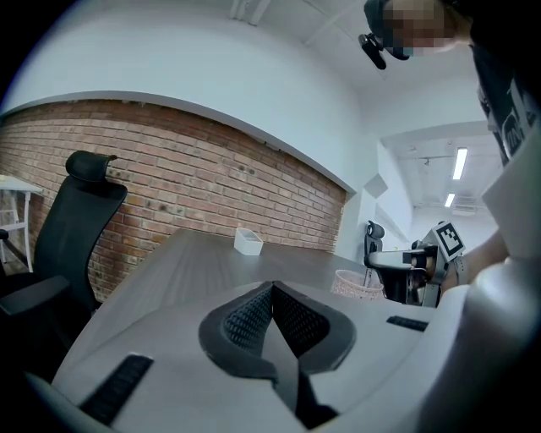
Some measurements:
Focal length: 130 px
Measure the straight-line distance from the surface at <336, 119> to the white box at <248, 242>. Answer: 54.5 inches.
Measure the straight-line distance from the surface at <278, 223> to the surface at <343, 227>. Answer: 31.5 inches.
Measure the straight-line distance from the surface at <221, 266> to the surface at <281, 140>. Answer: 31.1 inches.
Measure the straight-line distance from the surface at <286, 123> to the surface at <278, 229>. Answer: 30.0 inches.
